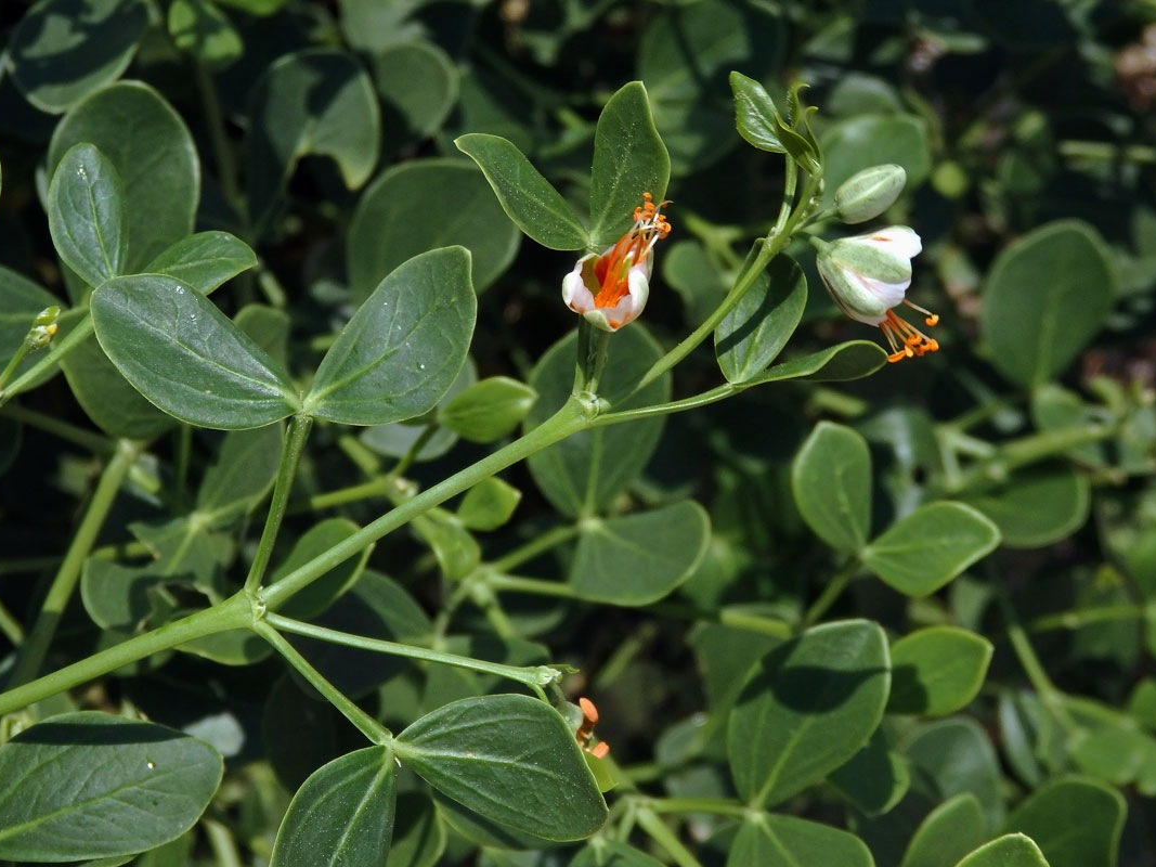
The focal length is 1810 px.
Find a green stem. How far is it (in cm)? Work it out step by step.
Location: (436, 496)
Edges: (261, 598), (592, 405)
Span in the image = sqrt((592 - 261)**2 + (598 - 405)**2) = 383 px
True span ~ 4.1 cm
Distance from the camera = focal length * true span / span in the image = 1810 * 4.1 / 383 = 19.4 cm
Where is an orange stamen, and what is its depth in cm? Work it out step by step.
Location: (630, 253)
Edges: (596, 306), (664, 201)
Span in the image = sqrt((664 - 596)**2 + (306 - 201)**2) = 125 px
True span ~ 1.4 cm
Distance from the camera = focal length * true span / span in the image = 1810 * 1.4 / 125 = 20.3 cm
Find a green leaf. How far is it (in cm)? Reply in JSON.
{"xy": [87, 789], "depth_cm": 20.7}
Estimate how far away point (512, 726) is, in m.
0.196
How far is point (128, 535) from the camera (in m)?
0.251
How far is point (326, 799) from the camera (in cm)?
19.8
